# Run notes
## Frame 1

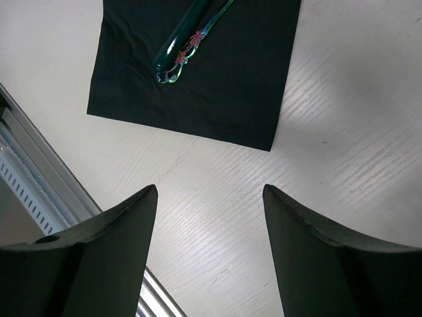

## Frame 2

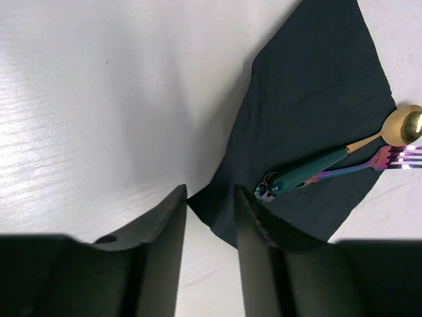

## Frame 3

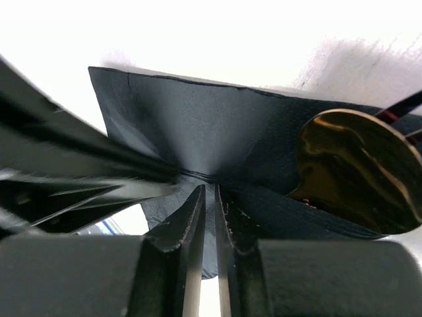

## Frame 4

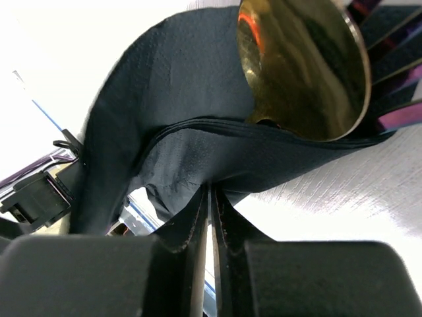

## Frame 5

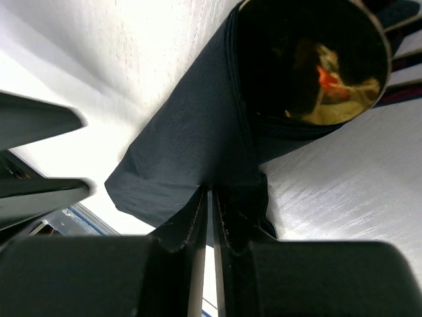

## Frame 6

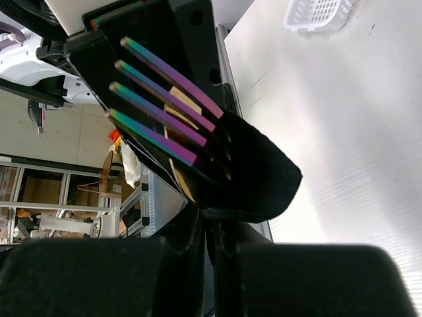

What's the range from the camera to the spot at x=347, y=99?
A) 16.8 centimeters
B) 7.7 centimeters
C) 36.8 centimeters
C
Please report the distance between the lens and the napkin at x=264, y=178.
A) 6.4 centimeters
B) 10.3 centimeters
B
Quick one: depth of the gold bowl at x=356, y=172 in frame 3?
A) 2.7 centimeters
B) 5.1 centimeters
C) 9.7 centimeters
C
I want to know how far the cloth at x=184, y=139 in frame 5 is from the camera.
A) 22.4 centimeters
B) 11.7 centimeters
B
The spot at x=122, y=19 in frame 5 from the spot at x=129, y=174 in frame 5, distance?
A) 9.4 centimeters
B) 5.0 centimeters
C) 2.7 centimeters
A
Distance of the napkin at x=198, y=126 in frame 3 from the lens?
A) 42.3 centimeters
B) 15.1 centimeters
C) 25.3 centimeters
B
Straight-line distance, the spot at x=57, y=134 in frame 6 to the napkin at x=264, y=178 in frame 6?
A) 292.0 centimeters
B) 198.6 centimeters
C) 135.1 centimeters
A
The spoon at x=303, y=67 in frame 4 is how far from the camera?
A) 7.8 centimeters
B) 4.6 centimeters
A
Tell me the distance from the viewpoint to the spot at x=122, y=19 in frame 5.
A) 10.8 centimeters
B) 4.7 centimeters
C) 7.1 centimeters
A
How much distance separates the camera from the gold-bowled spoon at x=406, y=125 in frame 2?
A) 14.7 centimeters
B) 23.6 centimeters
B
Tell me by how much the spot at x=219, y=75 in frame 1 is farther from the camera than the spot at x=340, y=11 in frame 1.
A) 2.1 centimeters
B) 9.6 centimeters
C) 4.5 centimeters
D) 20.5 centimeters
C
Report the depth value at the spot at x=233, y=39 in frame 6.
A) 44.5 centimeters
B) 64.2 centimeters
B
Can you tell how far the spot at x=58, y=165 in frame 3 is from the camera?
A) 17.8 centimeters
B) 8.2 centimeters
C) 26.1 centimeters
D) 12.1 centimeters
D
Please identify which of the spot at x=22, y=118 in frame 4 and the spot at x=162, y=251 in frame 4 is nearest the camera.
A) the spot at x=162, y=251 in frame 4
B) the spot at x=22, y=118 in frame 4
A
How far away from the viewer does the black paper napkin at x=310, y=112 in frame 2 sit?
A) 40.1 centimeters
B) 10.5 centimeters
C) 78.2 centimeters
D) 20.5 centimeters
D
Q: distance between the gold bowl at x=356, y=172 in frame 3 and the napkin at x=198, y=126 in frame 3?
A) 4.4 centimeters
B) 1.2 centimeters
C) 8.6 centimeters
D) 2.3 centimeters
C
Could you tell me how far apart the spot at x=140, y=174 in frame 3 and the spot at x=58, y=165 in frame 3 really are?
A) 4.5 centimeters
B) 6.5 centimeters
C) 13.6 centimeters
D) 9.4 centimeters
A
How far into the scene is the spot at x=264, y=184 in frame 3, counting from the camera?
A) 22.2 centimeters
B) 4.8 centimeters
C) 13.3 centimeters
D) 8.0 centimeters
C
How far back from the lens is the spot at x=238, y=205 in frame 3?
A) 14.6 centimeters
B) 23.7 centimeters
A
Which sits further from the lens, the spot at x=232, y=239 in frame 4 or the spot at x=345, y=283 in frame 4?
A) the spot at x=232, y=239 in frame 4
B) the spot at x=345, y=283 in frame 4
A
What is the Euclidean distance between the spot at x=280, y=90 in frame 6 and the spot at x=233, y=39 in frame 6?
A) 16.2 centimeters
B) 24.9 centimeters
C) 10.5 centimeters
B
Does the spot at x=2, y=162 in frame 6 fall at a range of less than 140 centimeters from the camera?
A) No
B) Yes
A
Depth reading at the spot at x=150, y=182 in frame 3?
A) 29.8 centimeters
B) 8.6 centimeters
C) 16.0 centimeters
C
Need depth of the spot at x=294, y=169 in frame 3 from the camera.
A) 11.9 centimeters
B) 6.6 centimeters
A
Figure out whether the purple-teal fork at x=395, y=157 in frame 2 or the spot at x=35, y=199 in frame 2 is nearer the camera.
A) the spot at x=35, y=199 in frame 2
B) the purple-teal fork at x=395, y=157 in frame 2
A
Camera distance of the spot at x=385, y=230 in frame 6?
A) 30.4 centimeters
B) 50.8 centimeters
A
